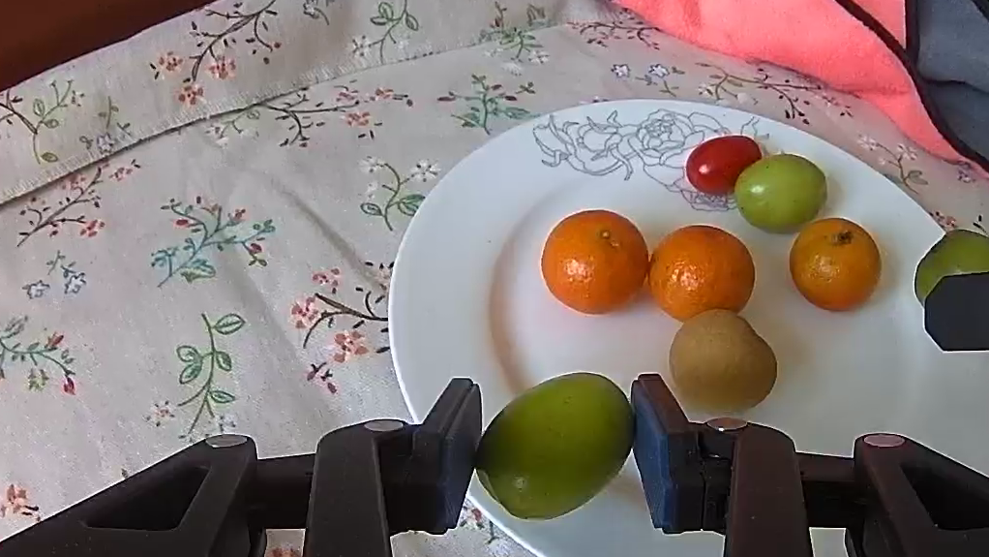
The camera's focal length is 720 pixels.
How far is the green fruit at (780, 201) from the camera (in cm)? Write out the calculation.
Real span ≈ 2.8 cm
Edges: (780, 154), (780, 232)
Span in pixels = 232 − 154 = 78 px
Distance = focal length × real span ÷ span in pixels = 720 × 2.8 ÷ 78 = 25.8 cm
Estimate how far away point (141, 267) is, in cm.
23.4
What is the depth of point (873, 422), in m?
0.208
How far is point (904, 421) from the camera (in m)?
0.207
